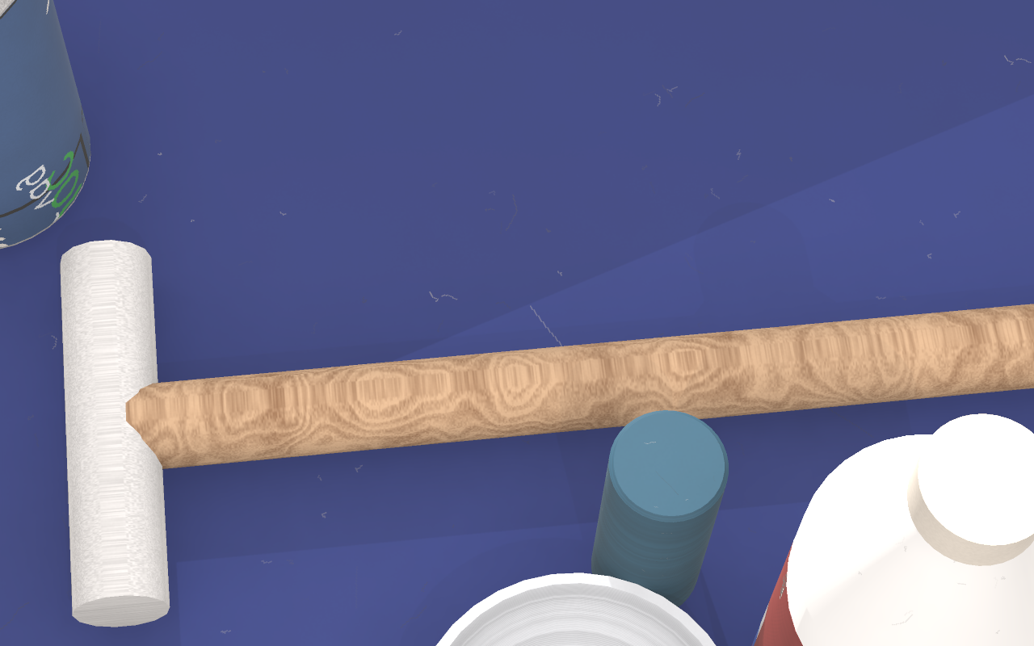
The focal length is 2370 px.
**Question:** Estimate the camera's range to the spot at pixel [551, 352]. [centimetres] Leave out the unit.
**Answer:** 68.9

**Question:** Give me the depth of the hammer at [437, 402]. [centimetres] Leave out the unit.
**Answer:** 68.0

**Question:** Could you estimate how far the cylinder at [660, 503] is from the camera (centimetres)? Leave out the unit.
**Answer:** 60.9

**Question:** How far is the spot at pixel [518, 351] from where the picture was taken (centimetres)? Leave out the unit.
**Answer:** 69.3

